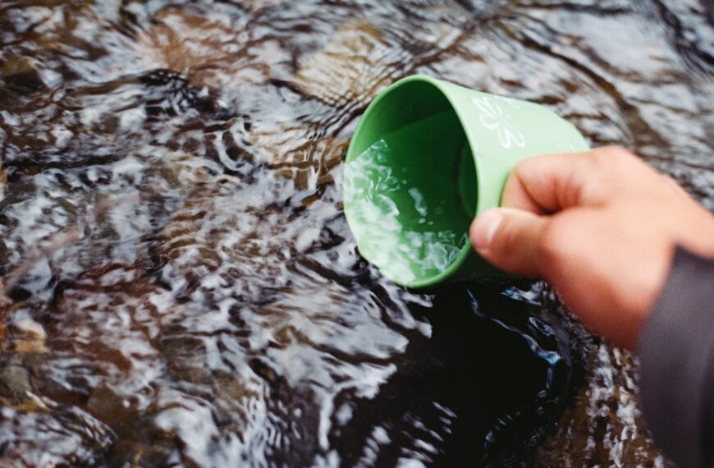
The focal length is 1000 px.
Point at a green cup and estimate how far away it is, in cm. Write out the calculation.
Location: (438, 174)
Opposite edges: (361, 253), (510, 98)
Span in the image = √((510 - 361)² + (253 - 98)²) = 215 px
Physical span ≈ 9.3 cm
Depth = focal length · physical span / span in the image = 1000 · 9.3 / 215 = 43.3 cm
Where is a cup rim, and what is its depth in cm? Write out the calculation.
Location: (476, 163)
Opposite edges: (407, 76), (445, 280)
Span in the image = √((445 - 407)² + (280 - 76)²) = 208 px
Physical span ≈ 7.7 cm
Depth = focal length · physical span / span in the image = 1000 · 7.7 / 208 = 37.0 cm
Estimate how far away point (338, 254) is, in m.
0.435
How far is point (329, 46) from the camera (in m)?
0.543
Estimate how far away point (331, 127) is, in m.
0.499
